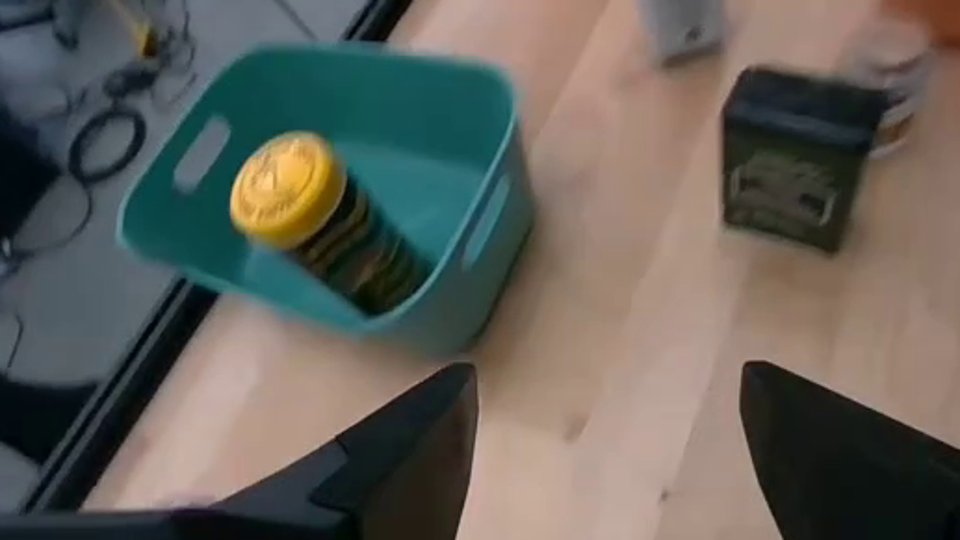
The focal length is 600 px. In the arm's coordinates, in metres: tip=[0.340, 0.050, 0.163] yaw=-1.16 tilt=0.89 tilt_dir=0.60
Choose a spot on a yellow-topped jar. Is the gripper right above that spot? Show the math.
Yellow-topped jar: at (301, 208)
Spot straight below the gripper: (663, 532)
Error right in the image ≈ -0.124 m
Error up in the image ≈ 0.111 m
Image right, in the arm's axes = (cos(yaw), sin(yaw)) = (cos(-1.16), sin(-1.16)) = (0.399, -0.917)
Image up, in the arm's axes = (-sin(yaw), cos(yaw)) = (0.917, 0.399)
Move = error right × image right + error up × image up = -0.124 × (0.399, -0.917) + 0.111 × (0.917, 0.399) = (0.052, 0.158) m
New position = tip + move = (0.340, 0.050) + (0.052, 0.158) = (0.392, 0.208) m
Length of the move = √(0.052² + 0.158²) = 0.166 m
Lined up (within 0.02 m)? 0.166 ≥ 0.02, so no
